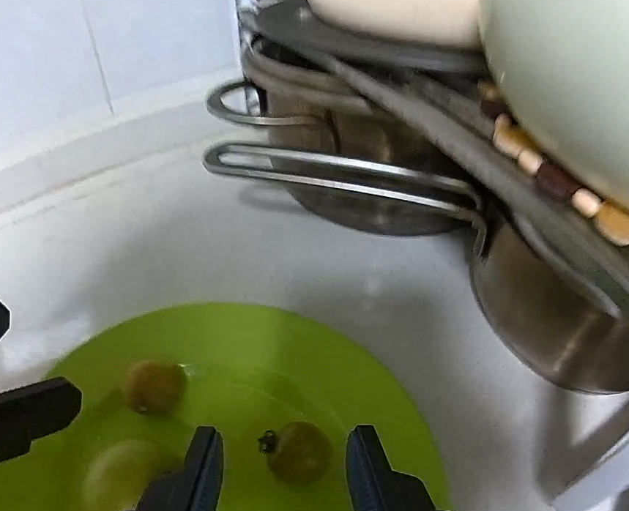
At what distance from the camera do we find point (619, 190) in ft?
0.398

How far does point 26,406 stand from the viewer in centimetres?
10.2

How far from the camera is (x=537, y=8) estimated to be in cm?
11.1

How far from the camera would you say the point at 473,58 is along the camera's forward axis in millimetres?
209

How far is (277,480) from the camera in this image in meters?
0.187

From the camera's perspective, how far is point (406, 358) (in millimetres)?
243

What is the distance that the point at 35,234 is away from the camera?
0.328 m

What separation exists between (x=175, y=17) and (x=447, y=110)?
0.277 metres

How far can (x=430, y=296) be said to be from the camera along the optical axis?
0.904ft

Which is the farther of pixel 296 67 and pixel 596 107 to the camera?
pixel 296 67

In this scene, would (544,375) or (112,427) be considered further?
(544,375)

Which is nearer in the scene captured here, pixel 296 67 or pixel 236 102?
pixel 296 67

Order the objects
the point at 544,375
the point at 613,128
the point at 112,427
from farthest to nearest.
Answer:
the point at 544,375 > the point at 112,427 > the point at 613,128

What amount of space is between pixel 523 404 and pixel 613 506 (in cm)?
8.0

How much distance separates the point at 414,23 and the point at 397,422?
20.1cm

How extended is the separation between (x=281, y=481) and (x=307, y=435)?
2.9cm

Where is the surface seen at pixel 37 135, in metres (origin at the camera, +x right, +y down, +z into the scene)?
(-0.246, -0.117, 0.345)

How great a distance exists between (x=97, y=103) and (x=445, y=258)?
0.322 m

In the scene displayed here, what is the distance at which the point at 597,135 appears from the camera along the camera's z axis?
0.376 ft

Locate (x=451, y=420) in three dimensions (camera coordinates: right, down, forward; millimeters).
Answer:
(72, 83, 214)

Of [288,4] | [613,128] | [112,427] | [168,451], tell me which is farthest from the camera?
[288,4]

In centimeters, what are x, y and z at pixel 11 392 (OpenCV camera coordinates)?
(-8.5, 3.6, 10.1)

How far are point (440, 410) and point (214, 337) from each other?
0.126 m
